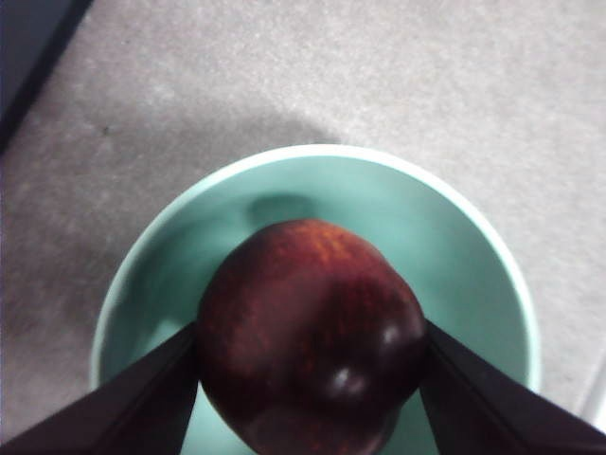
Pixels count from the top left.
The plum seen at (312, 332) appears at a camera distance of 0.093 m.
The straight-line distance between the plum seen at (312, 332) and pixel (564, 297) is 0.141 m.
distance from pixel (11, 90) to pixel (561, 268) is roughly 0.227 m
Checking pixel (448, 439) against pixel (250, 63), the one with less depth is pixel (448, 439).
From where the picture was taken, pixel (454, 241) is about 0.133 m away.
